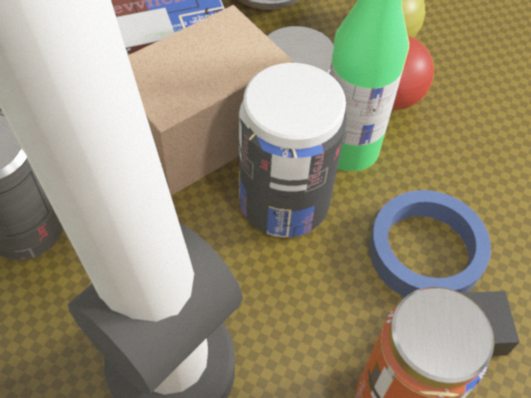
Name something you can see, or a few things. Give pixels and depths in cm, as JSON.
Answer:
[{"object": "box", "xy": [200, 91], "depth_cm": 57.1}]

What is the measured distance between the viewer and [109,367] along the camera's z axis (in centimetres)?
49.6

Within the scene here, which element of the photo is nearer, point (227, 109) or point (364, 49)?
point (364, 49)

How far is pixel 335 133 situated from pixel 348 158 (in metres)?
0.124

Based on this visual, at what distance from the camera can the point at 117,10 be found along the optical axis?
0.674 m

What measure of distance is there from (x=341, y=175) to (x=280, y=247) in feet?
0.325

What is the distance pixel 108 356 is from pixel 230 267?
0.174 metres

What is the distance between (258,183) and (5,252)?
0.727 ft

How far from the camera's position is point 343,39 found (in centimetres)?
53.3

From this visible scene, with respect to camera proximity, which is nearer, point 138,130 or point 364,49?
point 138,130

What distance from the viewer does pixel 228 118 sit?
59.4 centimetres

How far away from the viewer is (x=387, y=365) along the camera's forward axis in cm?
41.7

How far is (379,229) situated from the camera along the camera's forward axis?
22.93 inches

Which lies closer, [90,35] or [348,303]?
[90,35]

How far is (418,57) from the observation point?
641mm

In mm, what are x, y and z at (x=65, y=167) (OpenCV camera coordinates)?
(-85, -14, 287)

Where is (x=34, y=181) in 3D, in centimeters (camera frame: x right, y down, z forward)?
(-17.7, -1.4, 51.8)

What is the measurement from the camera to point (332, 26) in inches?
29.77
